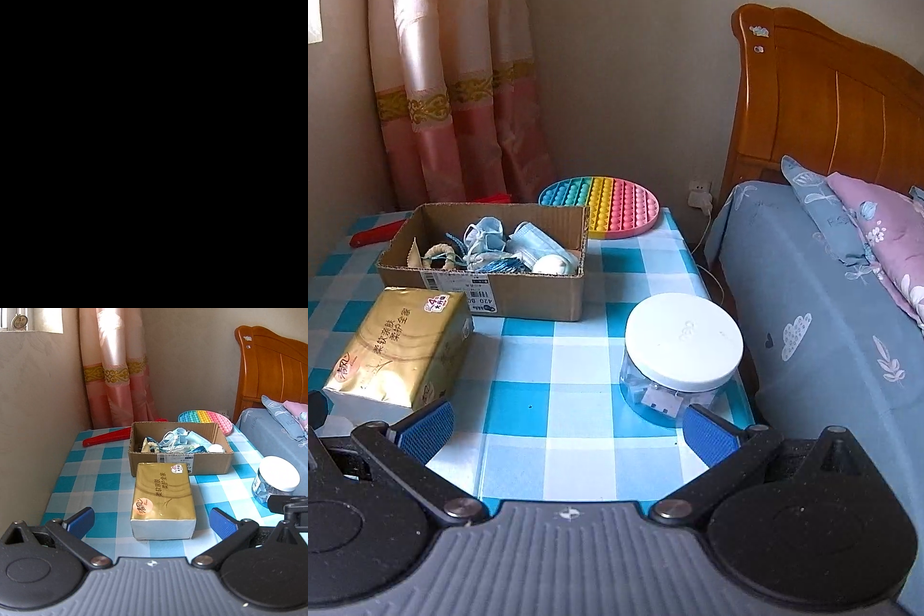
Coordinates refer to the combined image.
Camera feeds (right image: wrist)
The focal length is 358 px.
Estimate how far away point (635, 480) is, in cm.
25.7
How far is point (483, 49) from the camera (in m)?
0.51
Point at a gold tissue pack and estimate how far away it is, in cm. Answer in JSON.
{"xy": [400, 348], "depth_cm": 27.2}
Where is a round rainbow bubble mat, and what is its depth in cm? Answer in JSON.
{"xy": [601, 204], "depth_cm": 54.3}
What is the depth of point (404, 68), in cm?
44.2
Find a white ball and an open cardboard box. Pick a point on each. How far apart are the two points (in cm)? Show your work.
White ball: pixel (553, 265), depth: about 36.3 cm
Open cardboard box: pixel (529, 293), depth: about 35.1 cm
Difference across the image: about 3.7 cm
Depth difference = 36.3 - 35.1 = 1.2 cm
Distance = sqrt(difference across the image^2 + depth difference^2) = sqrt(3.7^2 + 1.2^2) = 3.9 cm
